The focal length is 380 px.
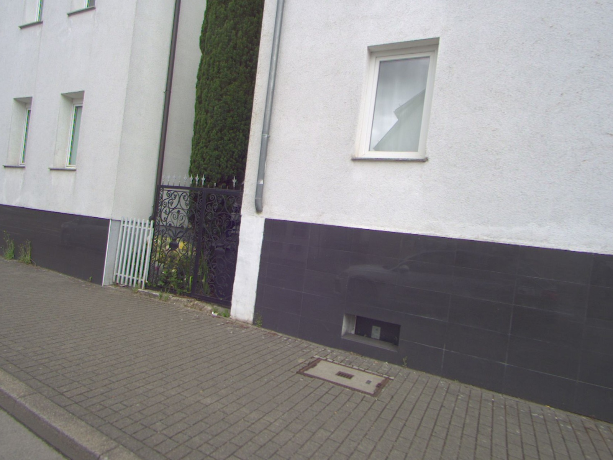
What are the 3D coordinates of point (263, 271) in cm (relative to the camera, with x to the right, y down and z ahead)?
(-60, 56, 526)

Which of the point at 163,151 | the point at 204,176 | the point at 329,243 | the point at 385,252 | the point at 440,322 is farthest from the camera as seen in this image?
the point at 163,151

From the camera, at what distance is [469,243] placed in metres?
4.19

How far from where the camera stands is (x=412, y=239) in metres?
4.42

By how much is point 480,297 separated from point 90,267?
20.9ft

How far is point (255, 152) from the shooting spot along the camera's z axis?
5498mm

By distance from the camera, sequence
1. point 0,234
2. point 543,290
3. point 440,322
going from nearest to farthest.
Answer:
1. point 543,290
2. point 440,322
3. point 0,234

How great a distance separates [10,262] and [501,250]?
9057 mm

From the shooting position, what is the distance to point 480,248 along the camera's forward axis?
163 inches

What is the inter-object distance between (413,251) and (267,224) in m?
2.02

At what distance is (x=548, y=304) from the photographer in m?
3.84

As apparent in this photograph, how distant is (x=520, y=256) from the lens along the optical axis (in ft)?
13.0

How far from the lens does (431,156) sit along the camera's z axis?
4456 millimetres

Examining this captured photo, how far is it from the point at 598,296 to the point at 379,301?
209 cm

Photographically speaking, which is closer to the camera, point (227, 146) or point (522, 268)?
point (522, 268)

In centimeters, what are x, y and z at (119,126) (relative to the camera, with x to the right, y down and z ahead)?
(-334, -177, 667)

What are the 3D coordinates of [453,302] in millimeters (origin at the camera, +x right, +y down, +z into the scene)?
(1616, 771, 4214)

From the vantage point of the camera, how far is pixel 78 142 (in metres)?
7.88

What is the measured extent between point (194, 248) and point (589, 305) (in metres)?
6.03

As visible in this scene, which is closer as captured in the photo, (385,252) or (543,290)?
(543,290)

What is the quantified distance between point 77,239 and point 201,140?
3.11 m

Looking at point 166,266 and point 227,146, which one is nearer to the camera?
point 227,146

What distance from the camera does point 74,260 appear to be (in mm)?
6994
